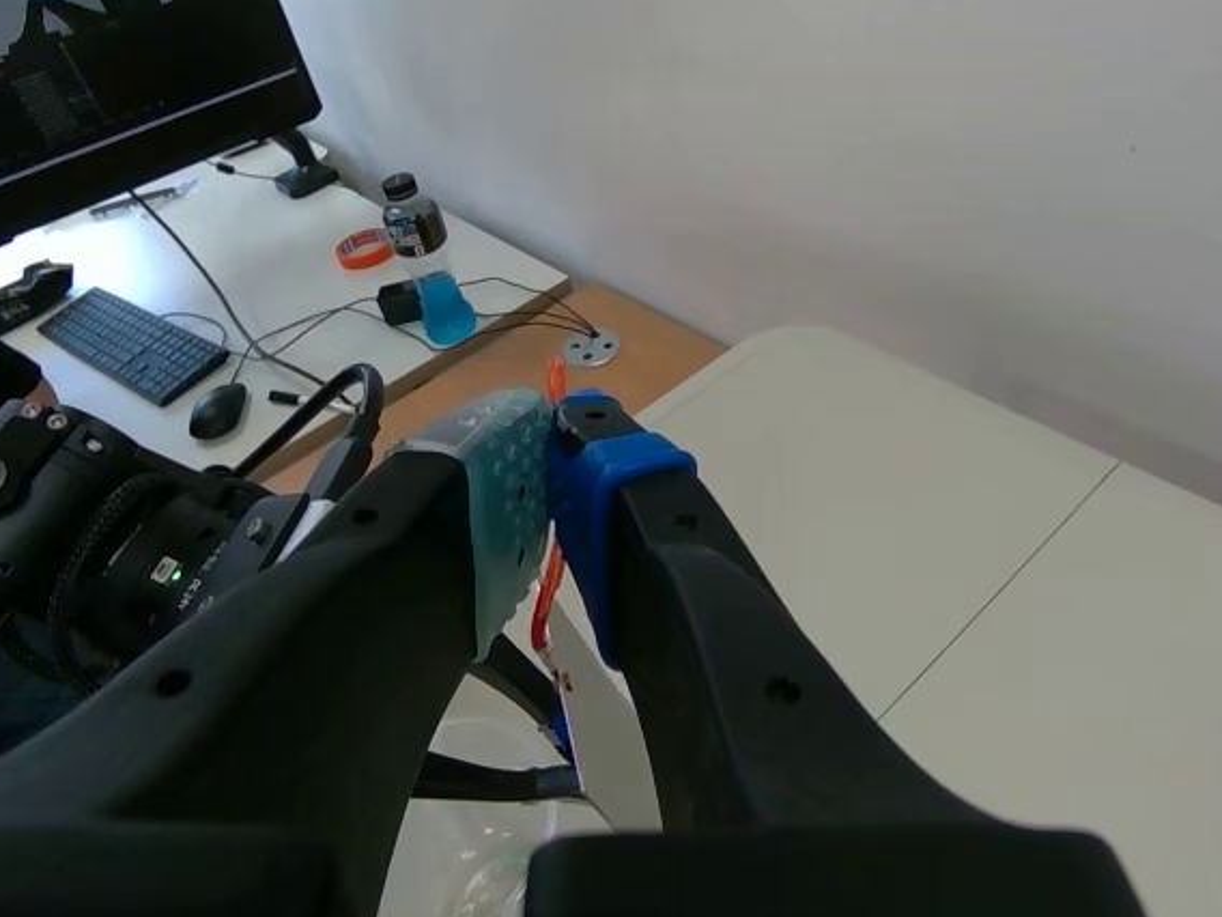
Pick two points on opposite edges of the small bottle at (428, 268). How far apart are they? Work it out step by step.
Real span ≈ 22.7 cm
Opposite edges: (398, 176), (454, 343)
Span in pixels = √((454 − 398)² + (343 − 176)²) = 176 px
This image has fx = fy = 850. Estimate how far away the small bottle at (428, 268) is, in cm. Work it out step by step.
Distance from the camera = focal length × real span ÷ span in pixels = 850 × 22.7 ÷ 176 = 109.6 cm
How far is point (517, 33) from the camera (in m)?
1.002
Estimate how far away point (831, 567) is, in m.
0.494
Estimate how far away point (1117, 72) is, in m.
0.525
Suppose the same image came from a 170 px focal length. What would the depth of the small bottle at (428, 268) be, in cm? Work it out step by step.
Distance from the camera = focal length × real span ÷ span in pixels = 170 × 22.7 ÷ 176 = 21.9 cm
